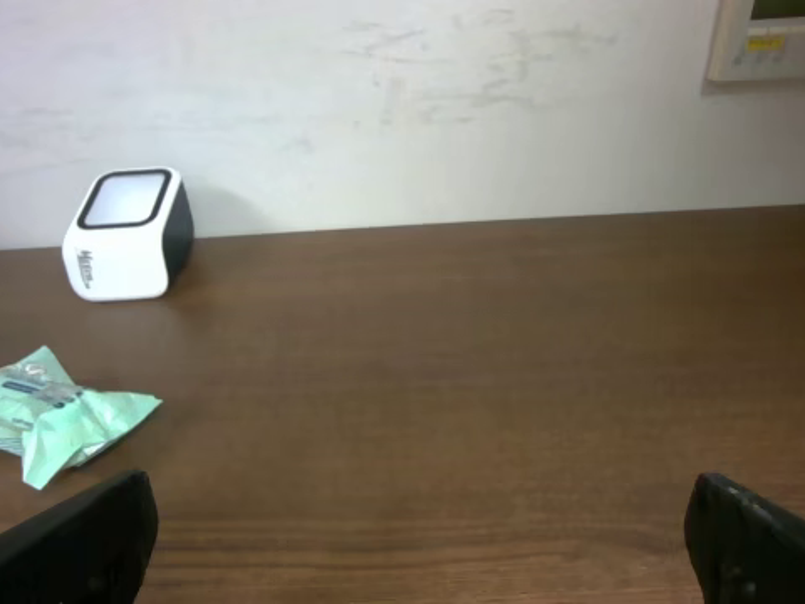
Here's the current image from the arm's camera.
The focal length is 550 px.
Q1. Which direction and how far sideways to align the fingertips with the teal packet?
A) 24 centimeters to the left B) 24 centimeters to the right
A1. A

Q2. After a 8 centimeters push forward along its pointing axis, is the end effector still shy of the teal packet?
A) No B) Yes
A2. B

